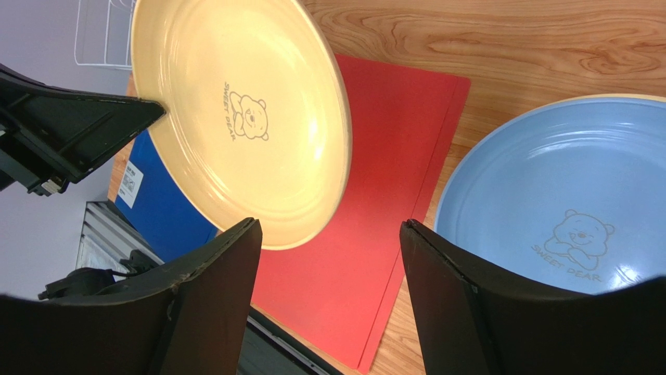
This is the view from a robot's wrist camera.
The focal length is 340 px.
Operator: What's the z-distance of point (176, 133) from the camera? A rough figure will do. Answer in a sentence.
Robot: Point (176, 133) appears at a camera distance of 286 mm.
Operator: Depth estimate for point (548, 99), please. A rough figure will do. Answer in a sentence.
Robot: In camera coordinates, point (548, 99) has a depth of 270 mm.
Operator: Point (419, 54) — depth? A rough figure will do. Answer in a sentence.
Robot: The distance between the lens and point (419, 54) is 329 mm.
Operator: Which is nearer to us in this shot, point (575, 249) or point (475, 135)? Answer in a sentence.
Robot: Between point (575, 249) and point (475, 135), the lens is nearest to point (575, 249).
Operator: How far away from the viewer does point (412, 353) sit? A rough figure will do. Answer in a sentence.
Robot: The distance from the camera to point (412, 353) comes out to 329 mm.
